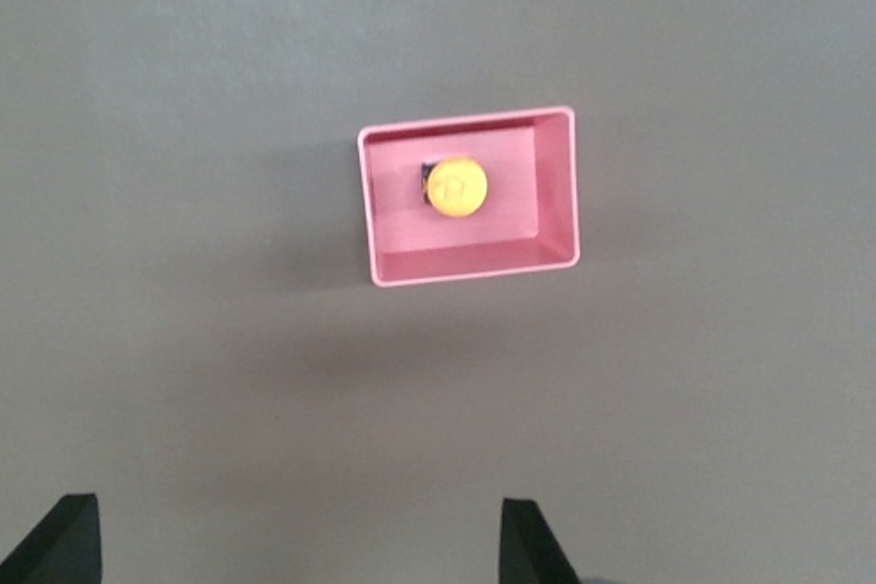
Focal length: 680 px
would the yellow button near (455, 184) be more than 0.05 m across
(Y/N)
N.

